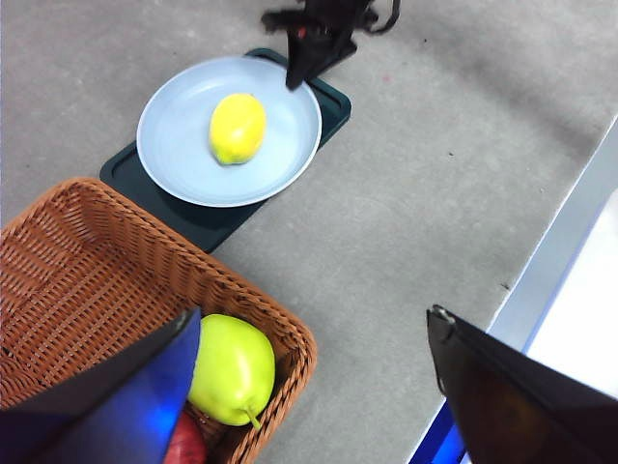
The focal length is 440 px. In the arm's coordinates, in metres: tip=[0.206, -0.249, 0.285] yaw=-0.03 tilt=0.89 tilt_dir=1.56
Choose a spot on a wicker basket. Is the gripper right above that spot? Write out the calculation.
Wicker basket: pixel (88, 262)
Going straight down, the gripper lands at: (324, 432)
Offset right in the picture ≈ -0.229 m
Offset up in the picture ≈ 0.150 m
Picture right, in the arm's axes = (cos(yaw), sin(yaw)) = (cos(-0.03), sin(-0.03)) = (1.000, -0.030)
Picture up, in the arm's axes = (-sin(yaw), cos(yaw)) = (0.030, 1.000)
Move = offset right × picture right + offset up × picture up = -0.229 × (1.000, -0.030) + 0.150 × (0.030, 1.000) = (-0.225, 0.157) m
Goal = tip + move = (0.206, -0.249) + (-0.225, 0.157) = (-0.019, -0.092) m
Length of the move = √((-0.225)² + 0.157²) = 0.274 m
Lined up (within 0.02 m)? 0.274 ≥ 0.02, so no
